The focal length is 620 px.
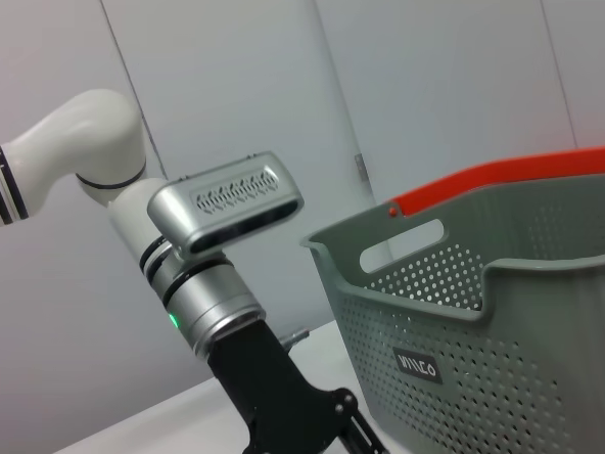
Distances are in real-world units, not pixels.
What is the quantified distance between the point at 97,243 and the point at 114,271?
0.161 feet

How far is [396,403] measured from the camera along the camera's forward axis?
0.535 metres

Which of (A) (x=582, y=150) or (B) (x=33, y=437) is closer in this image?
(A) (x=582, y=150)

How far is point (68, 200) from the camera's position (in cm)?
92.2

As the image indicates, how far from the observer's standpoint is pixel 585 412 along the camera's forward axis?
0.339 meters

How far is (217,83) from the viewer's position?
0.951 m

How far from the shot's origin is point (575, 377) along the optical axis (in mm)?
335

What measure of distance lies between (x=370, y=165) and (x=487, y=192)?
1.055ft

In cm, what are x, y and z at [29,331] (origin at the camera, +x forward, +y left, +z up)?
(93.0, 40.5, -15.5)

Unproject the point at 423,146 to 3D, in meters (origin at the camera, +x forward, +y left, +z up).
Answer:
(0.866, -0.170, 0.112)

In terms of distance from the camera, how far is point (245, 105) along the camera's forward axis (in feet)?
3.160

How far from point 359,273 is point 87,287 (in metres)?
0.487

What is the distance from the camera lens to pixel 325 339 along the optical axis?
2.925 ft

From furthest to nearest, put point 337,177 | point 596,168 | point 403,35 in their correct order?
point 337,177
point 403,35
point 596,168

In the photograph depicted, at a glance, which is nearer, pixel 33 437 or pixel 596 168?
pixel 596 168

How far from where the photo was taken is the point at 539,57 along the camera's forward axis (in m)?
0.661

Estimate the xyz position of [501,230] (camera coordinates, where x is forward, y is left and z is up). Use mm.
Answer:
(685, -220, -4)

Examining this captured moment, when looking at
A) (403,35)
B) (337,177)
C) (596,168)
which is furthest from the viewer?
(337,177)

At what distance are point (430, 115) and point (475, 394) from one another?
497 millimetres

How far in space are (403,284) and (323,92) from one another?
1.407ft

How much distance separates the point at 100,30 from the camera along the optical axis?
0.908 meters

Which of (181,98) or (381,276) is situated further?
(181,98)

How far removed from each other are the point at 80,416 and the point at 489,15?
31.71 inches
